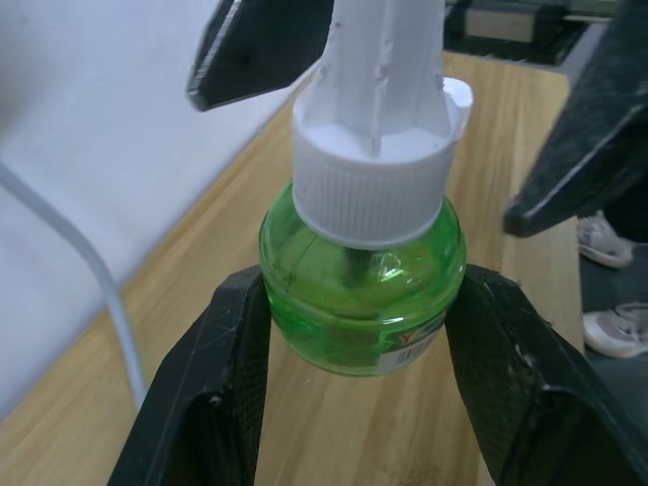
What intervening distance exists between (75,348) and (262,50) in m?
0.242

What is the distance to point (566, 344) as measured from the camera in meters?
0.064

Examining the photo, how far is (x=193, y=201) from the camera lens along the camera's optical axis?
1.081 ft

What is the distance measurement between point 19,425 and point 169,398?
0.770 ft

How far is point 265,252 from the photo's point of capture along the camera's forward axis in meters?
0.077

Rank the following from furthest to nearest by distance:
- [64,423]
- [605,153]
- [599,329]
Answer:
[599,329], [64,423], [605,153]

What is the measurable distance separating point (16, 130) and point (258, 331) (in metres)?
0.179

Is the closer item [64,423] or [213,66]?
[213,66]

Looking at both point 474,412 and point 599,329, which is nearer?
point 474,412

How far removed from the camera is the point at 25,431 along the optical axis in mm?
220

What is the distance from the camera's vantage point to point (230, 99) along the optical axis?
8.8cm

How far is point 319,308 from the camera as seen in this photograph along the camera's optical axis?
2.79 inches

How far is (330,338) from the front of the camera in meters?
0.075

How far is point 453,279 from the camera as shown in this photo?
75 millimetres

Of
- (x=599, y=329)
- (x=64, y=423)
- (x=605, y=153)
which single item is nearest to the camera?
(x=605, y=153)

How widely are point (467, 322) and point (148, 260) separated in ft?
0.868

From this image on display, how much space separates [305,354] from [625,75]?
75 mm

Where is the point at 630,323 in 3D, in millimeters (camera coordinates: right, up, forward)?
(636, -171, 821)

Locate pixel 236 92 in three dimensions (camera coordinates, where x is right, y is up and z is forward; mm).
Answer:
(-19, 33, 89)

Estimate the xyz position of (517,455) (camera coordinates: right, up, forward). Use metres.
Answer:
(0.030, -0.034, 0.062)

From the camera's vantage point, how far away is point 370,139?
5.5cm
